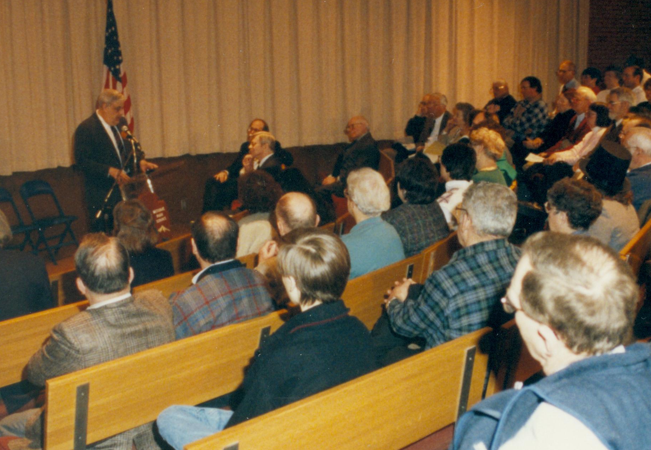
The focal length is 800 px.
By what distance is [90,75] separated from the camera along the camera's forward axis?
25.6 feet

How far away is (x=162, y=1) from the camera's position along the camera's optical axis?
827cm

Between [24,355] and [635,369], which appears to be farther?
[24,355]

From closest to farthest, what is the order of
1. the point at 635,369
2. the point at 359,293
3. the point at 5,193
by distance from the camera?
1. the point at 635,369
2. the point at 359,293
3. the point at 5,193

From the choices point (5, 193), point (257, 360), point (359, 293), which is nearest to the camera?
point (257, 360)

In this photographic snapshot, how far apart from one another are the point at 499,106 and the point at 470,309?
667cm

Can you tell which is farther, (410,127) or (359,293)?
(410,127)

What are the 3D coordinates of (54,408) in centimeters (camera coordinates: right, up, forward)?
(-86, -59, 260)

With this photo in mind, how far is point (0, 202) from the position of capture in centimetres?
734

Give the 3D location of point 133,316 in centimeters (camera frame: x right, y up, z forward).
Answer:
(-71, -34, 302)

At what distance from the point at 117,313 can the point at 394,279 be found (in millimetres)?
1427

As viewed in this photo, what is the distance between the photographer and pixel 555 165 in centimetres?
661

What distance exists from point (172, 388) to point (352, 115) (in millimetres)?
7683

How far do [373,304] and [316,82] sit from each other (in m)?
6.38

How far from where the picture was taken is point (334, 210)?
654cm

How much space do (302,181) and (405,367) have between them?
143 inches

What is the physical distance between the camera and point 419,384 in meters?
2.63

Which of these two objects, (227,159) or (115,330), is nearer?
(115,330)

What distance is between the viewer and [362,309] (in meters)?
3.70

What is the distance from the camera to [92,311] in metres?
2.96

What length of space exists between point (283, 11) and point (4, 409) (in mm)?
6706

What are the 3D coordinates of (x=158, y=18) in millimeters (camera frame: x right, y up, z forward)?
(-1635, 2030, 8280)

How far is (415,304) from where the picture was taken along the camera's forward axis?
315 centimetres
